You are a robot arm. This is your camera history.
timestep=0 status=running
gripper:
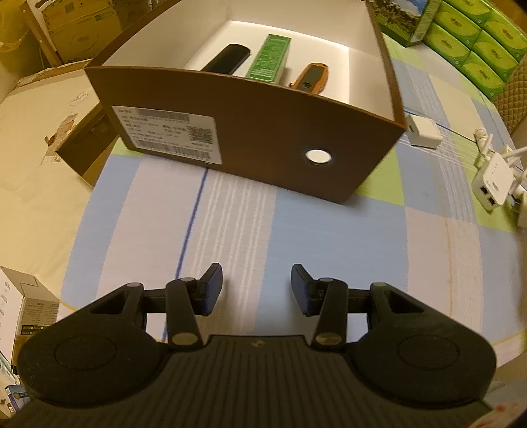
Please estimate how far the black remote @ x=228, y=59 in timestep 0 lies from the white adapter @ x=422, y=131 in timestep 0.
29.0 centimetres
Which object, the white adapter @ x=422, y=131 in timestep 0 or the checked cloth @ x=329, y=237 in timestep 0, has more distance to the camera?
The white adapter
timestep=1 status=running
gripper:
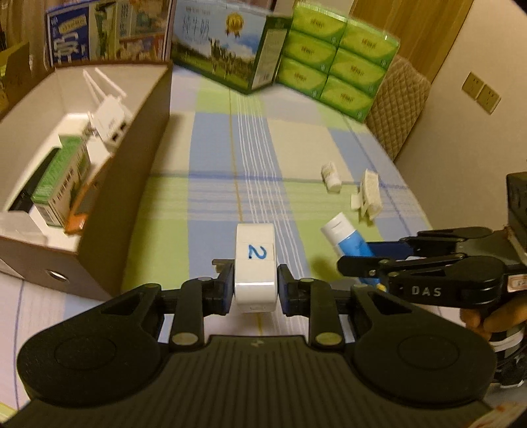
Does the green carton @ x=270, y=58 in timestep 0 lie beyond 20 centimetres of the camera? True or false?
True
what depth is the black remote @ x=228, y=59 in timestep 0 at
30.2 centimetres
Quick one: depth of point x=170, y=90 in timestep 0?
15.2 centimetres
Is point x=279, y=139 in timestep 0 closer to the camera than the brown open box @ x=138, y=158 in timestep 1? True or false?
True
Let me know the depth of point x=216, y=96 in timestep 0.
15.0 centimetres
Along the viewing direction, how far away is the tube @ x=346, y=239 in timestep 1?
22.2 centimetres
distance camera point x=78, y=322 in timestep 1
5.6 centimetres
